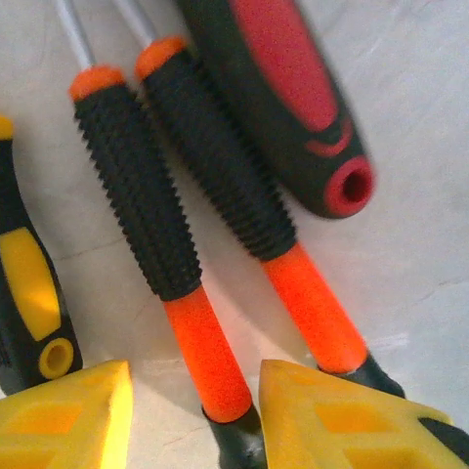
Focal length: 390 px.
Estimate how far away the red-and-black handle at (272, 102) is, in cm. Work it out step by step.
True size ≈ 1.7 cm
Opposite edges: (238, 120), (331, 74)
Size in the image = sqrt((331 - 238)^2 + (120 - 74)^2) = 104 px
Depth = focal length * true size / size in the image = 390 * 1.7 / 104 = 6.4 cm
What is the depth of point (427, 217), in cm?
8.8
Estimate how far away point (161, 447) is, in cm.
10.2
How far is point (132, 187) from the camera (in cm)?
6.8
